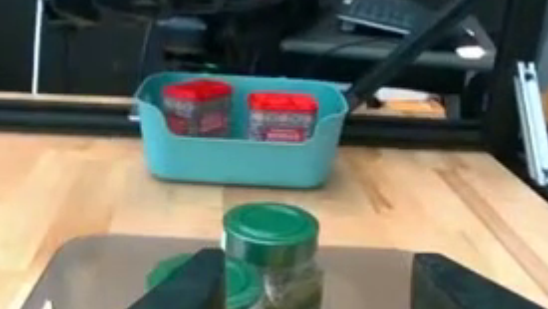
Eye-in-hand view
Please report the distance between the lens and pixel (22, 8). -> 2481 mm.
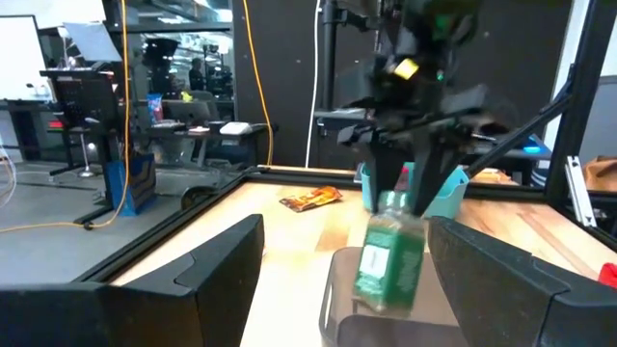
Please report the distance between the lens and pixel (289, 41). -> 2558 mm.
